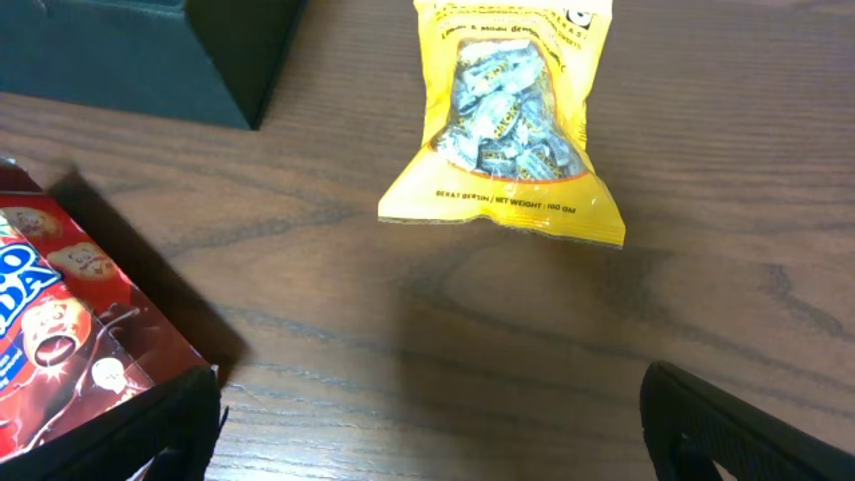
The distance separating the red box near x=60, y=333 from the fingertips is 145 millimetres.
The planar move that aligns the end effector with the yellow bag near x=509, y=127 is 39 millimetres right and 34 millimetres up.
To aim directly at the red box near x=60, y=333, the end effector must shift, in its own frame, down.
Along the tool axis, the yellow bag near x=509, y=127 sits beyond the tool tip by 133 millimetres.
